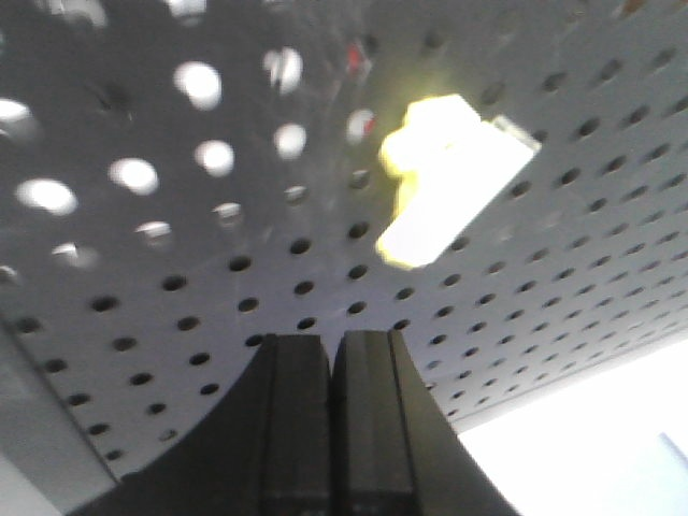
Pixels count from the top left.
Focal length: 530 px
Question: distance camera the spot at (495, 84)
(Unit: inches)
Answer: I'd say 5.2 inches.

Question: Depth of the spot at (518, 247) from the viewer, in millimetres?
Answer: Roughly 180 millimetres from the viewpoint.

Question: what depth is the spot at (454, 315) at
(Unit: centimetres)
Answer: Looks like 19.2 centimetres.

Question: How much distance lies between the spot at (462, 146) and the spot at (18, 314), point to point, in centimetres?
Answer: ~11.5 centimetres

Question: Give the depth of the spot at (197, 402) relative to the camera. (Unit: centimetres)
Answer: Estimated at 17.0 centimetres.

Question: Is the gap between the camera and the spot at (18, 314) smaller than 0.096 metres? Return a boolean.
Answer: false

